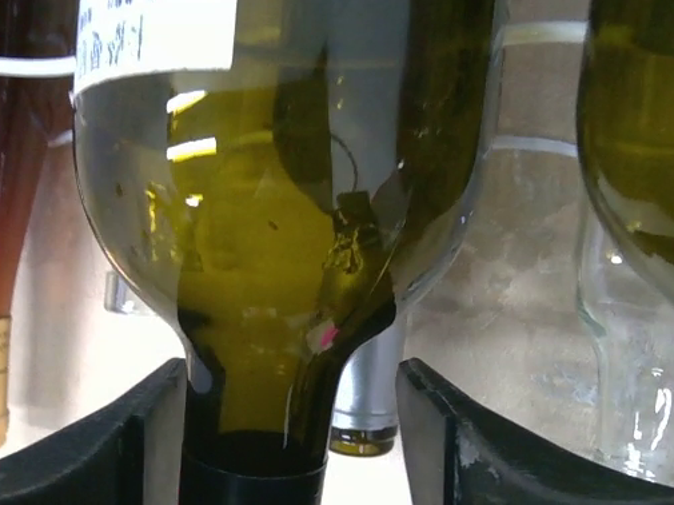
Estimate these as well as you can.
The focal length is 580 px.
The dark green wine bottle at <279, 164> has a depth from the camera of 9 cm.
